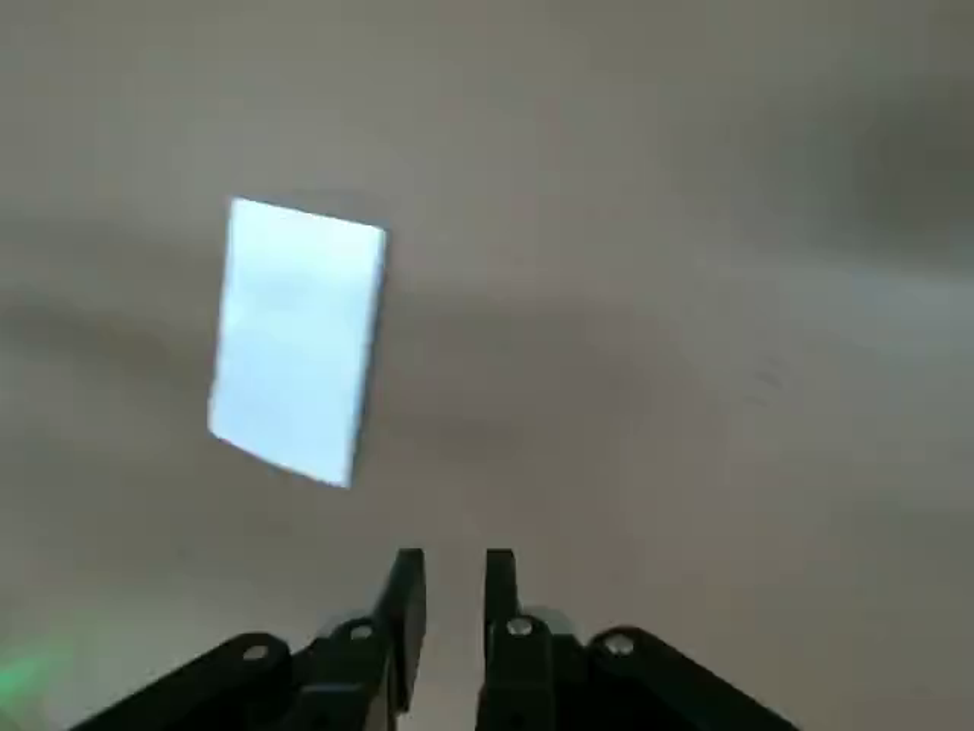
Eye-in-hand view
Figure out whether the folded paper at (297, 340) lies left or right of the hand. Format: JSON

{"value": "left"}

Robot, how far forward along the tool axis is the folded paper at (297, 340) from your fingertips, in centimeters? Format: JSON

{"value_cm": 34.9}

